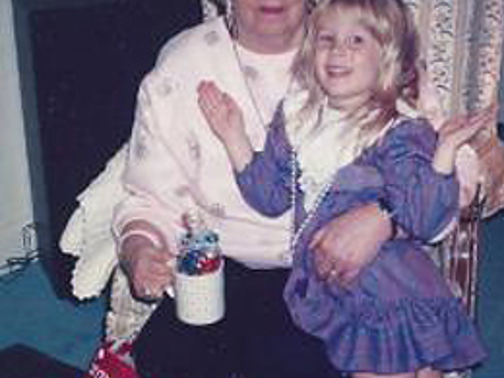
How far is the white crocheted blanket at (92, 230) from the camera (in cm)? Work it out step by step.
Opposite edges: (111, 158), (97, 297)
Physical size ≈ 31.0 cm
Size in the image = √((111 - 97)² + (297 - 158)²) = 140 px
Focal length ≈ 1070 px
Depth = focal length · physical size / size in the image = 1070 · 31.0 / 140 = 236.9 cm
